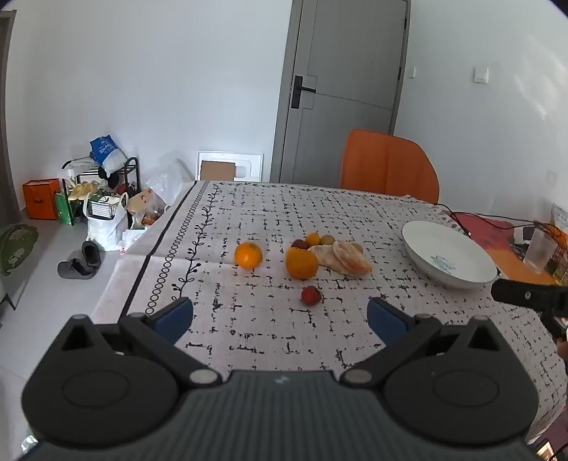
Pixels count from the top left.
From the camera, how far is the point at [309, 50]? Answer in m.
1.455 m or so.
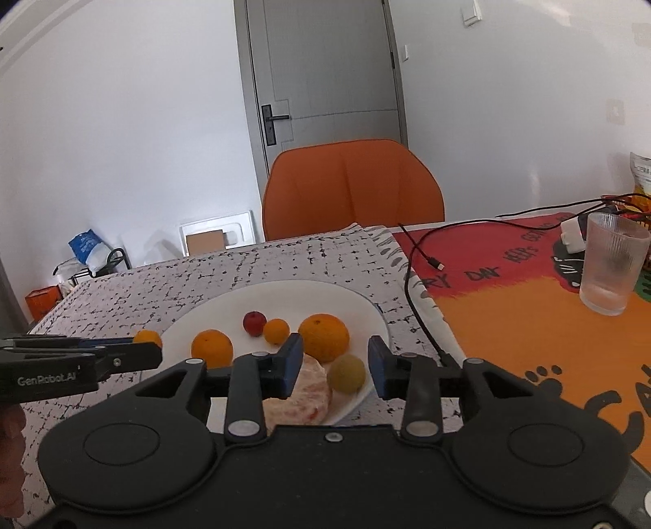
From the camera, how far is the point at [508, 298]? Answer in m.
0.310 m or so.
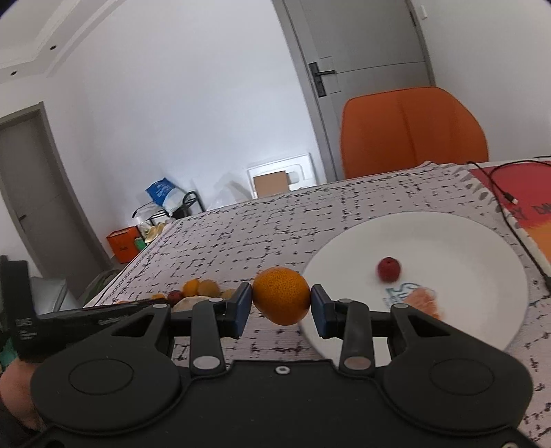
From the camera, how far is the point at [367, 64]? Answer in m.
1.316 m or so.
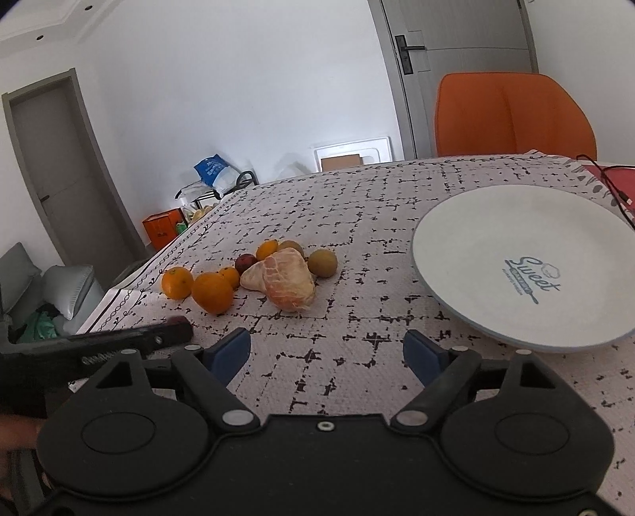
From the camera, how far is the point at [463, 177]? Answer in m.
0.372 m or so.
